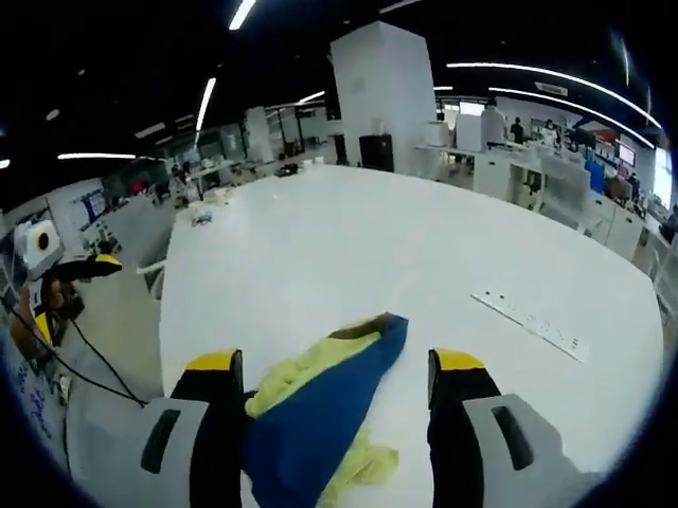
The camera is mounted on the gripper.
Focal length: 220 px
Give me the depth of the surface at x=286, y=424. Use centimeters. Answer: 16.5 cm or so.
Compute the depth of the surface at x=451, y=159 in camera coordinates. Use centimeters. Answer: The depth is 382.4 cm.
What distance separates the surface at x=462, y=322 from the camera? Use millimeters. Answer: 323 mm, roughly.
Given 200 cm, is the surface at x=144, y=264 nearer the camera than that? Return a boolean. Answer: True
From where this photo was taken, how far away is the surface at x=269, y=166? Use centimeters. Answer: Maybe 576.7 cm.
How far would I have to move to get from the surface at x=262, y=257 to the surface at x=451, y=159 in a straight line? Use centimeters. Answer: About 455.1 cm, straight-line.
